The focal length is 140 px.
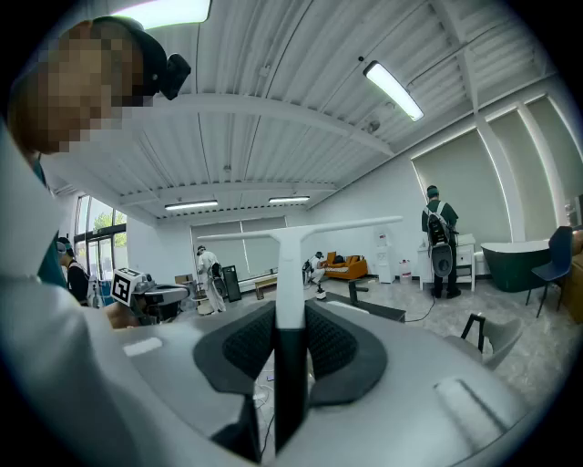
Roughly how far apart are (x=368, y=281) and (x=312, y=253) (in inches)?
105.46

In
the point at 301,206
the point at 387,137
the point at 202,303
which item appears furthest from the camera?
the point at 301,206

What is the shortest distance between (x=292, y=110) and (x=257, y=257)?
14.823 feet

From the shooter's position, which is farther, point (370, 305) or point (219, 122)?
point (219, 122)

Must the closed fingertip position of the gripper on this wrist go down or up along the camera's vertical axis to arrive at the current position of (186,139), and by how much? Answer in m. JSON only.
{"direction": "up", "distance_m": 1.344}

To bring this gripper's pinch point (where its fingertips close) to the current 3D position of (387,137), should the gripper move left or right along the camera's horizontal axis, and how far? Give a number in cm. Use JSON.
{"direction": "right", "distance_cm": 193.5}

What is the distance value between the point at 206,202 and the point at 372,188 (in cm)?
409.2

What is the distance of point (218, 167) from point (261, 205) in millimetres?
2797

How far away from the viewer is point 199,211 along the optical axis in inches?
160.12

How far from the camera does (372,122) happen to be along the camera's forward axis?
1.325 meters

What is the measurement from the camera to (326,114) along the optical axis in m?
1.530

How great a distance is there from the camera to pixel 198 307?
2.916 meters

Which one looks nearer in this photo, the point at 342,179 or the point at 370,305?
the point at 370,305

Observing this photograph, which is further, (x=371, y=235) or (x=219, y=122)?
(x=371, y=235)

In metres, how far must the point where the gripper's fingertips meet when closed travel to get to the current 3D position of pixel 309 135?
2.475

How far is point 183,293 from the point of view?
255mm

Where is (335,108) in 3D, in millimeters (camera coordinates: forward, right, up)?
(1427, 621, 1698)

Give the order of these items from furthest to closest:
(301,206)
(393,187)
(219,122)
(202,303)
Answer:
(301,206) → (202,303) → (393,187) → (219,122)

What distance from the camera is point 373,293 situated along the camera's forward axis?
256.7cm

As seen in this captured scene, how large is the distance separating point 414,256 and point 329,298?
2.675m

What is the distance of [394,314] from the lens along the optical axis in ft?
2.207

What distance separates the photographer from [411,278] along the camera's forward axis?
2.392 meters

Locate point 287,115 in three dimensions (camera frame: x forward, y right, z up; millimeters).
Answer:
(1286, -28, 1348)

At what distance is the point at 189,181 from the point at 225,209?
2.200 metres

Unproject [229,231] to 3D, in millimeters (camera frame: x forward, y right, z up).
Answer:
(4704, -2186, 78)

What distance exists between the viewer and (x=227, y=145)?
1.790m

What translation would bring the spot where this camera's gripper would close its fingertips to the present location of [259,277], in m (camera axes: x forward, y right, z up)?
(4.742, -1.120, -1.577)
